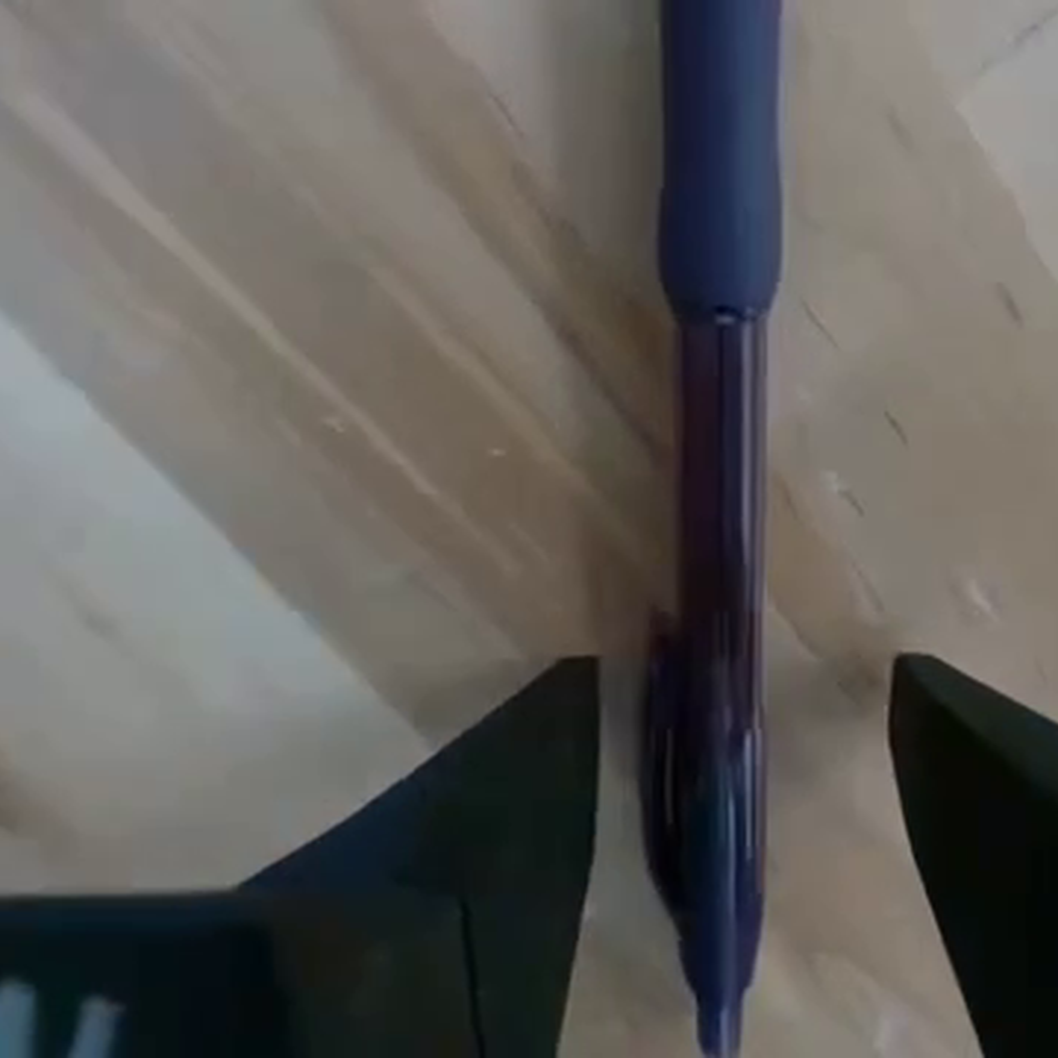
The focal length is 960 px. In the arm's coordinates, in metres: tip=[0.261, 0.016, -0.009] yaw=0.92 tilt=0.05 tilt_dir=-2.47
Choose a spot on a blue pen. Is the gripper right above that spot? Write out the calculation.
Blue pen: pixel (703, 759)
Going straight down, the gripper lands at: (761, 694)
Gap right in the picture ≈ -0.007 m
Gap up in the picture ≈ -0.006 m
Picture right, in the arm's axes = (cos(yaw), sin(yaw)) = (cos(0.92), sin(0.92)) = (0.606, 0.796)
Picture up, in the arm's axes = (-sin(yaw), cos(yaw)) = (-0.796, 0.606)
Move = gap right × picture right + gap up × picture up = -0.007 × (0.606, 0.796) + (-0.006) × (-0.796, 0.606) = (0.001, -0.009) m
Goal = tip + move = (0.261, 0.016) + (0.001, -0.009) = (0.262, 0.007) m
Distance to move = √(0.001² + (-0.009)²) = 0.009 m
Lined up (within 0.02 m)? 0.009 < 0.02, so yes
